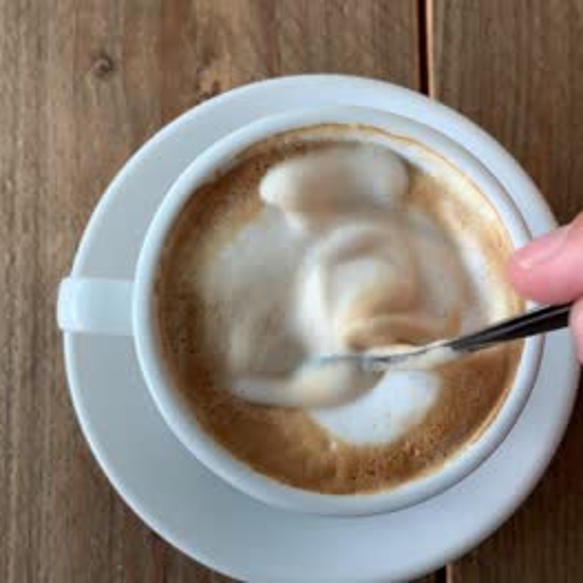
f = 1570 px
(1) How wide must the gripper open to fit around the white coffee cup near column 182, row 420? Give it in centimeters.
Solution: 9.8 cm.
(2) How wide must the gripper open to fit around the coffee? Give it in centimeters.
Solution: 8.9 cm.
(3) Estimate the distance from the camera to the spoon near column 453, row 343. Give it in centimeters.
Solution: 38.3 cm.
